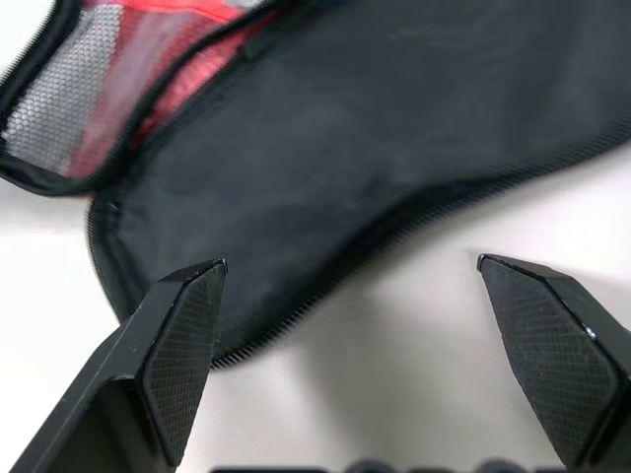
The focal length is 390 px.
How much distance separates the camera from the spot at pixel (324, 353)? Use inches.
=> 4.4 inches.
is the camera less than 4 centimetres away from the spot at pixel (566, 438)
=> No.
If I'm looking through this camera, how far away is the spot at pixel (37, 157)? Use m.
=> 0.188 metres.
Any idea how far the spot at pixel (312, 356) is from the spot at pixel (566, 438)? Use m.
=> 0.063 metres.
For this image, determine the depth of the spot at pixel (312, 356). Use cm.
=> 11.2 centimetres.
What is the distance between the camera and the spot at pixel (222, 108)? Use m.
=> 0.171 metres.
